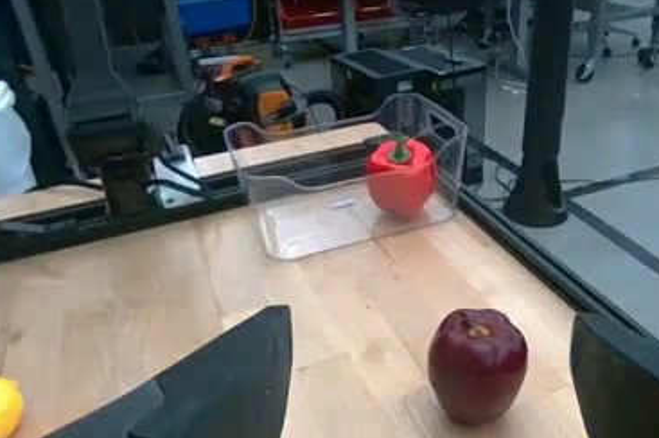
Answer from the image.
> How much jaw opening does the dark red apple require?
It's about 6.8 cm across.
